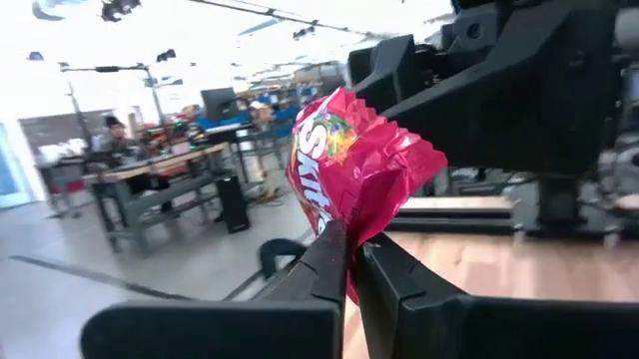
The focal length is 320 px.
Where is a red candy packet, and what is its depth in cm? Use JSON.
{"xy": [362, 163], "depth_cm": 9.7}
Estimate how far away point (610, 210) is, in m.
0.471
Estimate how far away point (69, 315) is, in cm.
233.3
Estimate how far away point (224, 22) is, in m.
4.983
